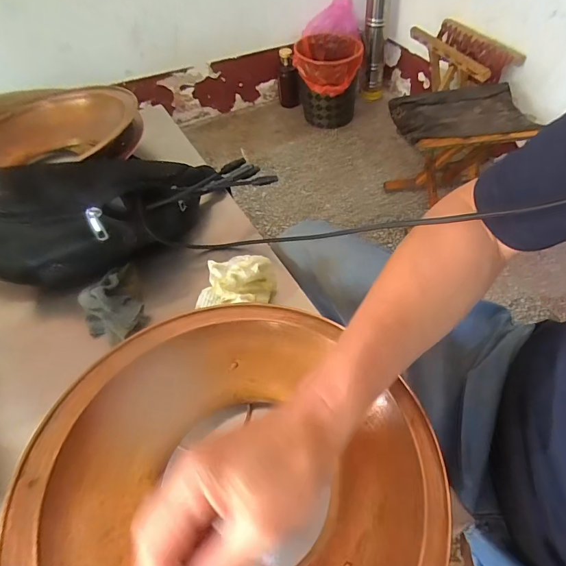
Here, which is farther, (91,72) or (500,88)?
(91,72)

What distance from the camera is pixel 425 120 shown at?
0.949 meters

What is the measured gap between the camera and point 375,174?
130.2cm

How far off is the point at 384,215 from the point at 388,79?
2.496 feet

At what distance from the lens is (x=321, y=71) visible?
131.7cm

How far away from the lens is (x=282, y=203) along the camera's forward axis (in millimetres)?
1228

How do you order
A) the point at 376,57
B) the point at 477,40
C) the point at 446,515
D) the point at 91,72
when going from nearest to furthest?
the point at 446,515, the point at 477,40, the point at 91,72, the point at 376,57

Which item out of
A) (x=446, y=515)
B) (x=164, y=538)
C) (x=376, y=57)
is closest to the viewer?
(x=164, y=538)

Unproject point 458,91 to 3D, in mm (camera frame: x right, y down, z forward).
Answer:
(469, -509, 972)

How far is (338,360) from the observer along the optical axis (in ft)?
0.854

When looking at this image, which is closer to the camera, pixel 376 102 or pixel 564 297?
pixel 564 297

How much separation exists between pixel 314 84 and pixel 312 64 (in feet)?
0.199

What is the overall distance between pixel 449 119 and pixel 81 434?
101.2cm

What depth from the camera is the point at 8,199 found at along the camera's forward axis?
417 mm

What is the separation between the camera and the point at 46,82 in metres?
1.320

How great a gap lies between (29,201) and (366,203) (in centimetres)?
96.6

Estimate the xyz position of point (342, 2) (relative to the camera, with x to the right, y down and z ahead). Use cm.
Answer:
(20.9, -95.1, 128.6)

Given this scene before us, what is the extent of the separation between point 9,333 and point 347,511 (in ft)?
1.404

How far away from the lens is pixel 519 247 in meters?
0.295

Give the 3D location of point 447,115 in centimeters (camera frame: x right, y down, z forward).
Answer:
(42.4, -43.0, 94.4)

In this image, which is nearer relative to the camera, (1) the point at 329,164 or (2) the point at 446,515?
(2) the point at 446,515

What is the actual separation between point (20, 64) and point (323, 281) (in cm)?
132.5

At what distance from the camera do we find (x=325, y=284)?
1.551 ft
